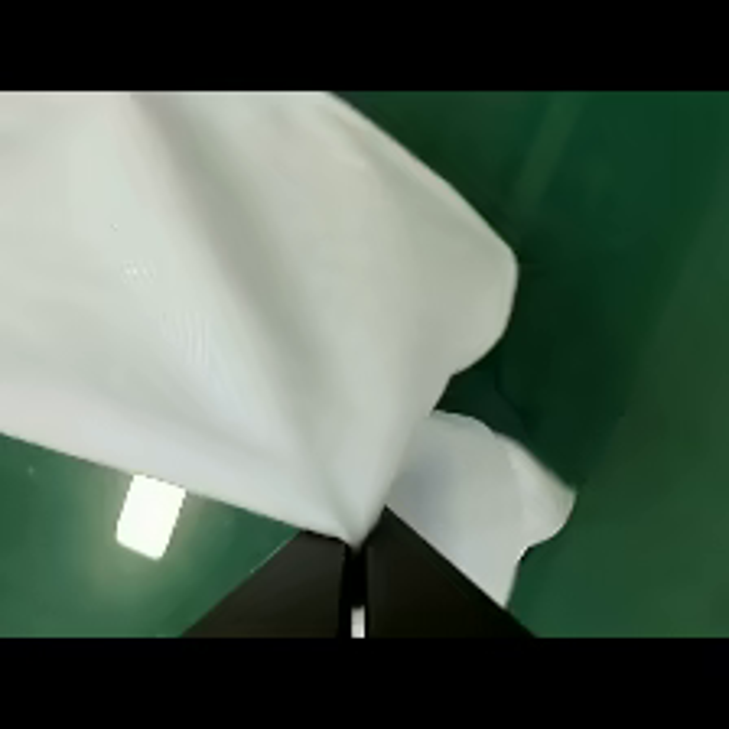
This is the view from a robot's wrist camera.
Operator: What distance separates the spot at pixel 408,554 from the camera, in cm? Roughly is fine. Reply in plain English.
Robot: The depth of the spot at pixel 408,554 is 13cm.
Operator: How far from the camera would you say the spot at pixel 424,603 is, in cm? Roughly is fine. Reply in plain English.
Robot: In this image, the depth of the spot at pixel 424,603 is roughly 11cm.
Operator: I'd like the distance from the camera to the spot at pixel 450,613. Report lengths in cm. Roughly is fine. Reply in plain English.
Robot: The spot at pixel 450,613 sits 11cm from the camera.
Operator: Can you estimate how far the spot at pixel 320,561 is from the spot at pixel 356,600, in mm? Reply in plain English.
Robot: Straight-line distance, the spot at pixel 356,600 to the spot at pixel 320,561: 25mm.
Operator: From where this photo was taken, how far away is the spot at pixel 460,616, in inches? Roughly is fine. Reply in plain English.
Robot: Measured from the camera, the spot at pixel 460,616 is 4in away.
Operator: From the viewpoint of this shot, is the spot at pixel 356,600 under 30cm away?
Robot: yep
